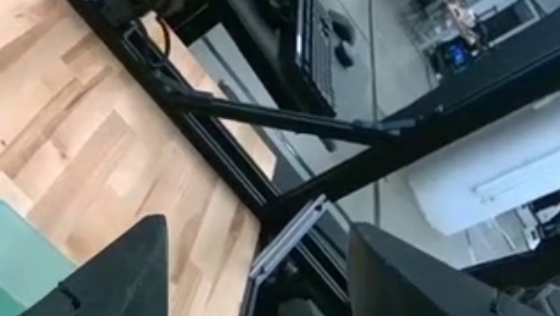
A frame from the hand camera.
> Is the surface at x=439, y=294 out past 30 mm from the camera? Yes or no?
yes
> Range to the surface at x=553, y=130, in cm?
397.0 cm from the camera.
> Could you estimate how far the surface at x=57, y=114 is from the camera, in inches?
I'd say 22.7 in.
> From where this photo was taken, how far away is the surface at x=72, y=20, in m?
The surface at x=72, y=20 sits about 0.673 m away.
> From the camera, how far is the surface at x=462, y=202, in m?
About 4.278 m from the camera.
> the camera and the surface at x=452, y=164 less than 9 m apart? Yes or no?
yes
